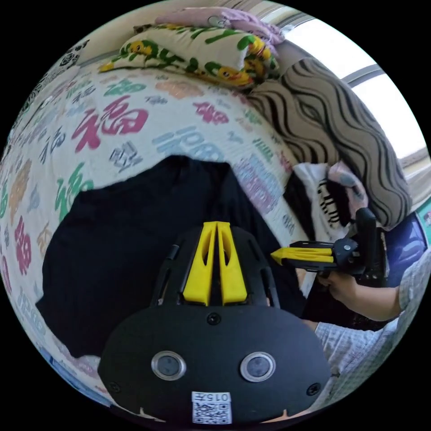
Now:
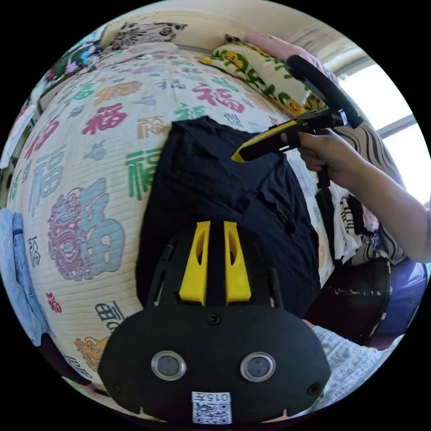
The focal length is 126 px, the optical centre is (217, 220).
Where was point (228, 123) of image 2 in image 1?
[116, 174]
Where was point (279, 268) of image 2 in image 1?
hidden
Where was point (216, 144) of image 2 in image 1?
[106, 241]
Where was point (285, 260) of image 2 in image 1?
hidden
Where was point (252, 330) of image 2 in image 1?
on the gripper
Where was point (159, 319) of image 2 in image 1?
on the gripper
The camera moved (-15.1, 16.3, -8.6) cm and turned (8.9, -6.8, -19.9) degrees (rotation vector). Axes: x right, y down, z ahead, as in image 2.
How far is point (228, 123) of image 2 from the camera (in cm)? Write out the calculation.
In image 1: (116, 174)
Lens distortion: too large to triangulate
Depth by eye ≈ 28.5 cm
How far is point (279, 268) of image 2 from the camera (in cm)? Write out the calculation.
In image 1: hidden, so can't triangulate
Depth by eye ≈ 25.2 cm
